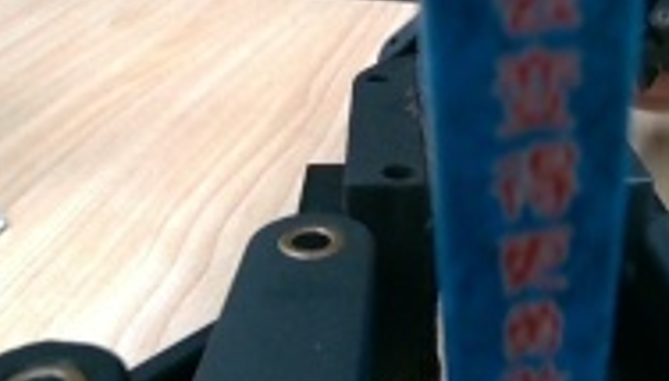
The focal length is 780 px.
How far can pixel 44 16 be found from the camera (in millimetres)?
535

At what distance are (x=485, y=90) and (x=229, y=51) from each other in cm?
43.6

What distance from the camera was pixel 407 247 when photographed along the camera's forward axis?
8.8cm

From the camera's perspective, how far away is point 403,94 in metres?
0.115

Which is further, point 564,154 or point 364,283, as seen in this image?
point 364,283

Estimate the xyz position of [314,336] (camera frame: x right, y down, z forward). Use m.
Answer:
(-0.001, 0.012, 0.065)

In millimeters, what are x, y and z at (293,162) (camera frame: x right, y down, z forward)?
(-18, -14, 369)

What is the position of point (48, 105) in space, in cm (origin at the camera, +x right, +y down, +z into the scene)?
(-15.3, -4.7, 43.1)

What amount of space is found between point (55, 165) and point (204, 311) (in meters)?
0.135

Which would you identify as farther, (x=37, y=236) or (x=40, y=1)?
(x=40, y=1)

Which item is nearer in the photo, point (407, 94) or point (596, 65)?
point (596, 65)

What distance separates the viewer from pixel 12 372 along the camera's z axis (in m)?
0.064

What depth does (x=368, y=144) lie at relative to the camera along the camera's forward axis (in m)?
0.097

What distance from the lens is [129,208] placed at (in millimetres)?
347

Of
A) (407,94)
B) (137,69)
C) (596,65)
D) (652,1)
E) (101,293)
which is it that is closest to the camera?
(596,65)

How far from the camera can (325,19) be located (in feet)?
1.644

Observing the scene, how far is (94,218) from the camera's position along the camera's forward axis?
0.342m

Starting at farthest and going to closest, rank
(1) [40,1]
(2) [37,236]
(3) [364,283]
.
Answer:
(1) [40,1] → (2) [37,236] → (3) [364,283]

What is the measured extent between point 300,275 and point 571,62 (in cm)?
3.7

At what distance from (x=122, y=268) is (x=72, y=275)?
19mm

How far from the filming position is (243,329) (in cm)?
6.6

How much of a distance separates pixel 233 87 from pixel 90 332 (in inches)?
7.21

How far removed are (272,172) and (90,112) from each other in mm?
120
